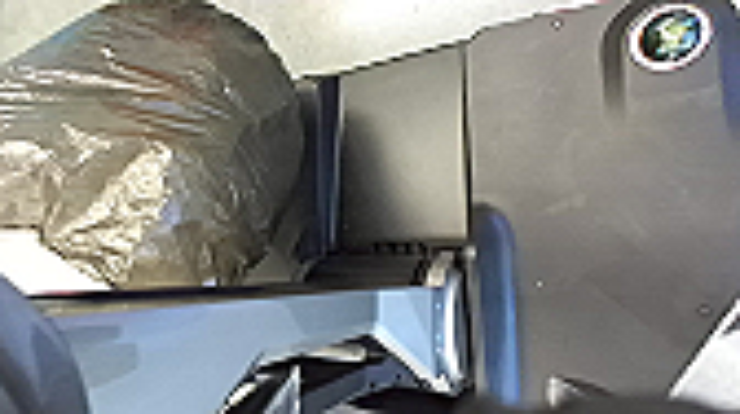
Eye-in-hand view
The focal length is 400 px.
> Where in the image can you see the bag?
(x=178, y=143)
